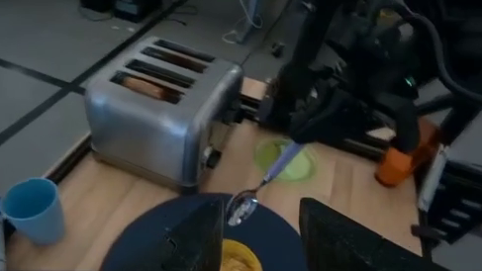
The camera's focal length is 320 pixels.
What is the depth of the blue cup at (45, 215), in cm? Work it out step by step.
Physical size ~ 10.8 cm
Opposite edges: (14, 186), (64, 232)
Apparent size = sqrt((64 - 14)**2 + (232 - 186)**2) = 68 px
Depth = focal length * physical size / apparent size = 320 * 10.8 / 68 = 50.8 cm
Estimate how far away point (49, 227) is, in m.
0.505
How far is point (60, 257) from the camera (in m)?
0.532
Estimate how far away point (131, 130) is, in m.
0.587
